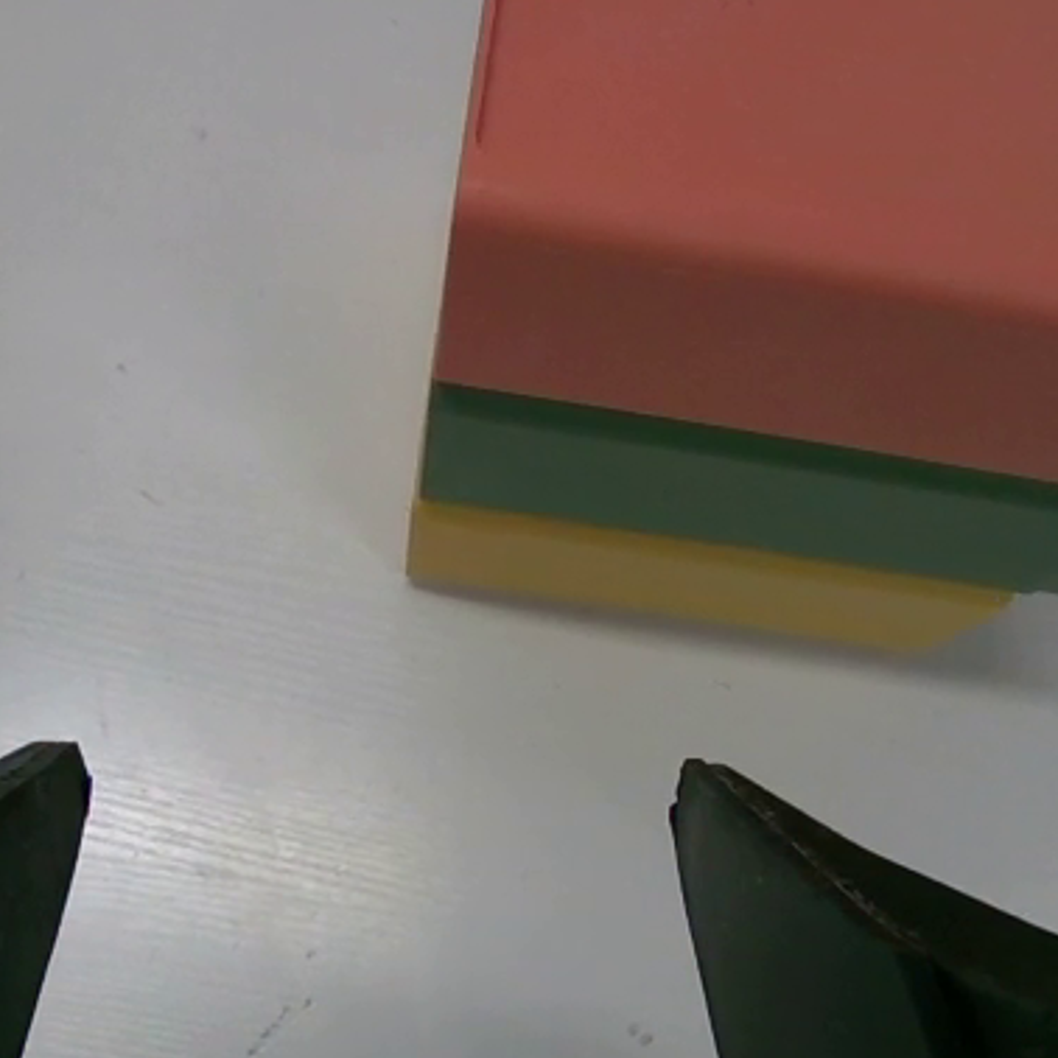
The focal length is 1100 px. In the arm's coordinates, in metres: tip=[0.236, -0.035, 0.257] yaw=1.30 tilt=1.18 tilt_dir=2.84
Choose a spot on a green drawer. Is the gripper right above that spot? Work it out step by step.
Green drawer: pixel (513, 452)
Spot straight below the gripper: (347, 910)
Error right in the picture ≈ 0.038 m
Error up in the picture ≈ 0.110 m
Picture right, in the arm's axes = (cos(yaw), sin(yaw)) = (cos(1.30), sin(1.30)) = (0.267, 0.964)
Picture up, in the arm's axes = (-sin(yaw), cos(yaw)) = (-0.964, 0.267)
Move = error right × picture right + error up × picture up = 0.038 × (0.267, 0.964) + 0.110 × (-0.964, 0.267) = (-0.096, 0.066) m
New position = tip + move = (0.236, -0.035) + (-0.096, 0.066) = (0.140, 0.031) m
Distance to move = √((-0.096)² + 0.066²) = 0.116 m
Lined up (within 0.02 m)? 0.116 ≥ 0.02, so no
